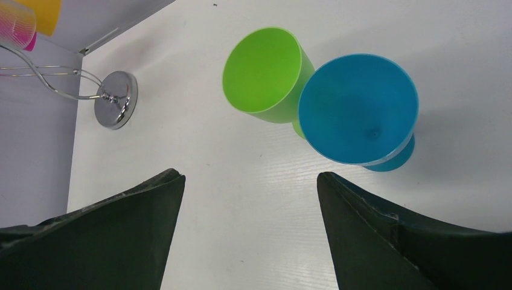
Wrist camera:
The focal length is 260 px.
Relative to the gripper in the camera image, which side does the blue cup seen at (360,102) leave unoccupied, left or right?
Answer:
Left.
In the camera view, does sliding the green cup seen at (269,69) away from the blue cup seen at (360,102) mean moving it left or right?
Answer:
Left.
